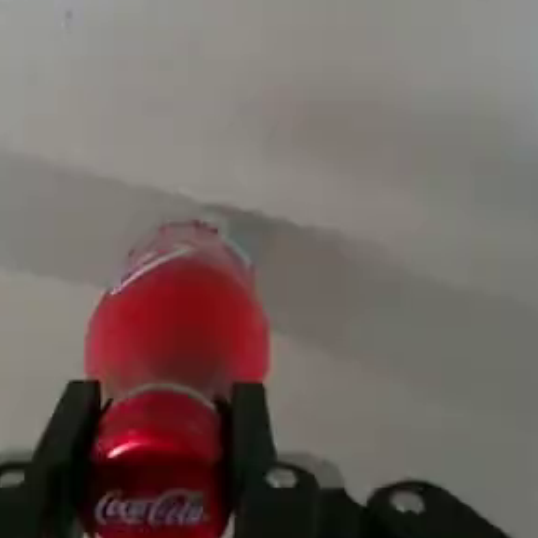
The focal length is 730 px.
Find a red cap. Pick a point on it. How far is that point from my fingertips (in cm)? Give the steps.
Where the fingertips would meet: pixel (168, 419), depth ≈ 15.6 cm
Red cap: pixel (155, 511), depth ≈ 12.2 cm
Forward = object depth − fingertip depth = 12.2 − 15.6 = -3.4 cm
Right of the fingertips ≈ 0.0 cm
Down from the fingertips ≈ 0.5 cm
Total distance = √(forward² + right² + down²) = √((-3.4)² + 0.0² + 0.5²) = 3.4 cm
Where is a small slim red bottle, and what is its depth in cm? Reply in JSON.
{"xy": [179, 328], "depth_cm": 17.3}
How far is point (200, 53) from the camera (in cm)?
30.5
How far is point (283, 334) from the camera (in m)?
0.331
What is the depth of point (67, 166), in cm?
32.0
